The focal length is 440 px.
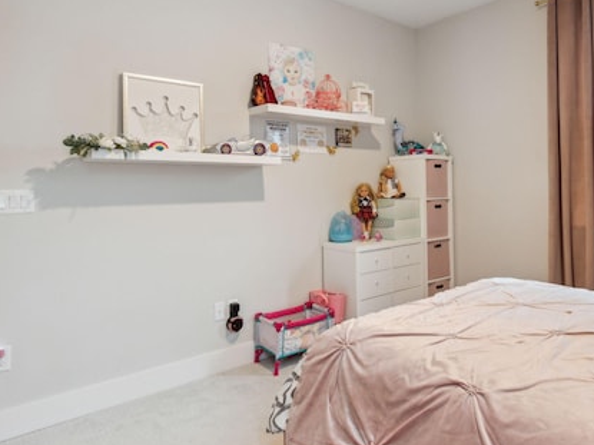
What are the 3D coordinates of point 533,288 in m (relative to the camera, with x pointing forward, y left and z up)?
(2.12, -1.20, -0.33)

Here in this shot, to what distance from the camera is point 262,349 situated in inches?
123

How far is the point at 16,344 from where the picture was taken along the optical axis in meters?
2.37

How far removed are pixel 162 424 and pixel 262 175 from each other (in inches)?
62.1

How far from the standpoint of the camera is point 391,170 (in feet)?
11.9

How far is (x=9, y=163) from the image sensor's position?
2.31 m

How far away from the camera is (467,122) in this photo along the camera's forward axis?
3.55 metres

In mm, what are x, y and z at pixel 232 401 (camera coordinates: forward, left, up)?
(2552, 337, -976)

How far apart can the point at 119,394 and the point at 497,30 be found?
3.59m

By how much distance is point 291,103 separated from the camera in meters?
3.11

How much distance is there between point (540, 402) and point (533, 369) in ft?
0.63

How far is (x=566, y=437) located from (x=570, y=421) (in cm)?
4

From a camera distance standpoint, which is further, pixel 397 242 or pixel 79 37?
pixel 397 242

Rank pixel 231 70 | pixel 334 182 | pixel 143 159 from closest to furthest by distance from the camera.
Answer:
pixel 143 159 < pixel 231 70 < pixel 334 182

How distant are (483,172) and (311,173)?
1426 millimetres

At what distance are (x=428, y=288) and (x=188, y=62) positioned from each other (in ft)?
8.12

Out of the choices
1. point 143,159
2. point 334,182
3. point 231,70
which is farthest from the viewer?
point 334,182

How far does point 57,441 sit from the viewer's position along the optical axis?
2.27 metres

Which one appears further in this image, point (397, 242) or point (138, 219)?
point (397, 242)

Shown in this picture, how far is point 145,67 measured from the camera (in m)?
2.62

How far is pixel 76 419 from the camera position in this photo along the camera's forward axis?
8.10 ft

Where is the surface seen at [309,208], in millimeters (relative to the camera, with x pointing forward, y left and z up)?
(3333, -109, 113)

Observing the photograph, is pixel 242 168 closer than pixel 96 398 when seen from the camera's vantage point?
No
